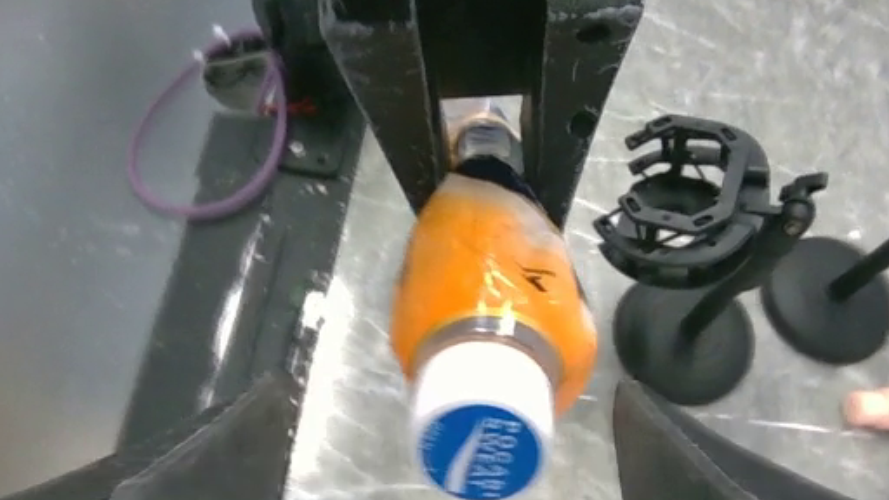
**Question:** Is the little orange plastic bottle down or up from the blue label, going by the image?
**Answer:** Up

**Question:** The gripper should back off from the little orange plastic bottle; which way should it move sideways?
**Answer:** Left

